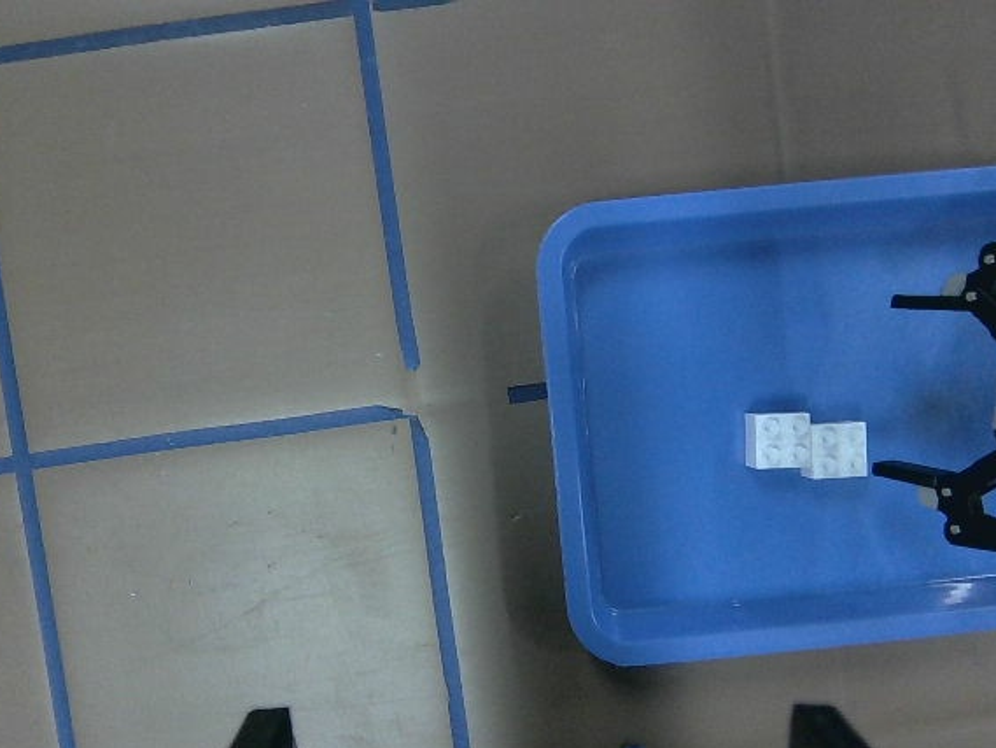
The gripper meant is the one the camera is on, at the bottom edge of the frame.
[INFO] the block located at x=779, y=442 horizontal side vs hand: right
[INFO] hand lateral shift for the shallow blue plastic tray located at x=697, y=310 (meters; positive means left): -0.11
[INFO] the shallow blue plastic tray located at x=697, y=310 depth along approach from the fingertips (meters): 0.34
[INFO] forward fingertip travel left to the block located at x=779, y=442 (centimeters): 32
